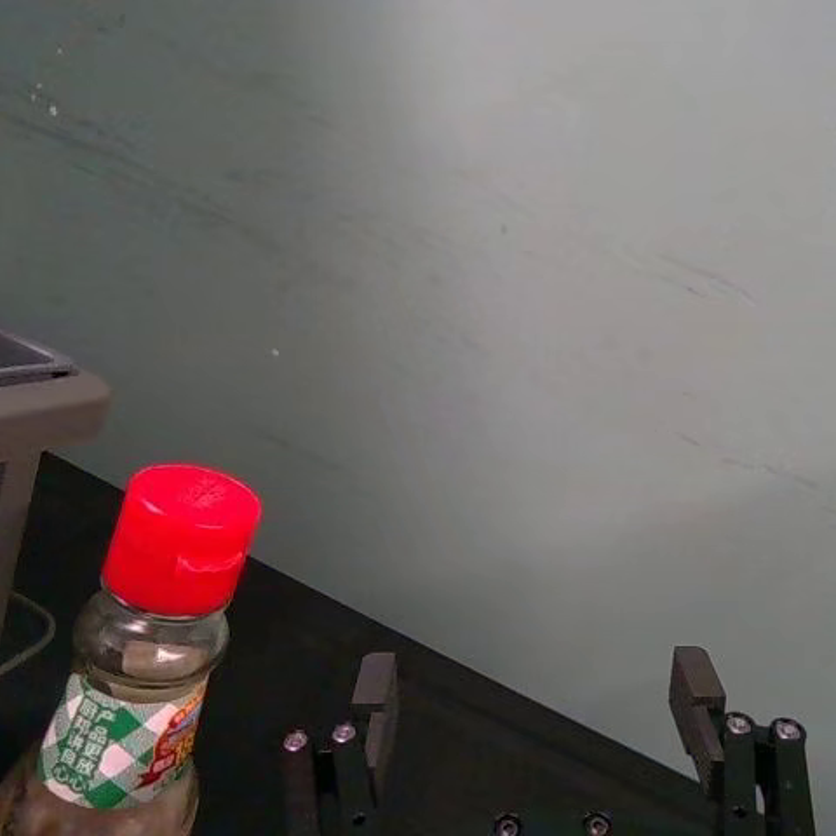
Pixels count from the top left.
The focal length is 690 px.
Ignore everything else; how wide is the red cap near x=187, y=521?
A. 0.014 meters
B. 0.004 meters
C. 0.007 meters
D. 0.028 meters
D.
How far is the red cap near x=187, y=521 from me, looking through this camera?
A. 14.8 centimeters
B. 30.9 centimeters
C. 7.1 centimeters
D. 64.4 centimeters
A.
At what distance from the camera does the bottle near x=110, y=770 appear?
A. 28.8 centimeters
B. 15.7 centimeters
B.
